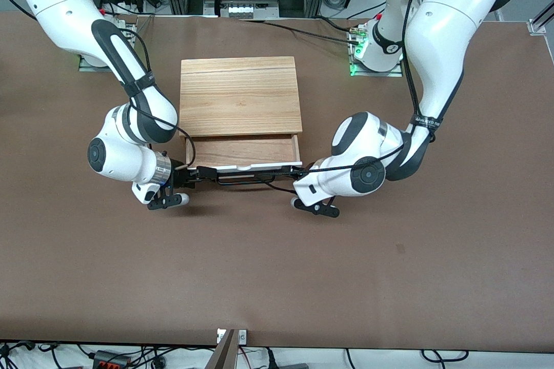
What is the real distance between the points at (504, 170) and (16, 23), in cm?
189.1
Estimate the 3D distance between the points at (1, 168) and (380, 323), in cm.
131.8
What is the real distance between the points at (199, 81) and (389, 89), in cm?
71.6
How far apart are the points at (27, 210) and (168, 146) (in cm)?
50.0
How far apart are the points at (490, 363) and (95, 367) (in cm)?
111.0
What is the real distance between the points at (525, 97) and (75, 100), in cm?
165.4
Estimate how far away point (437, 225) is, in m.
1.073
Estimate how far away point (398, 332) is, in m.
0.970
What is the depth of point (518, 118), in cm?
120.1
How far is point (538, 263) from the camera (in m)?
1.029
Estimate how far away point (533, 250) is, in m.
1.041
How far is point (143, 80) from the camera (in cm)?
67.1
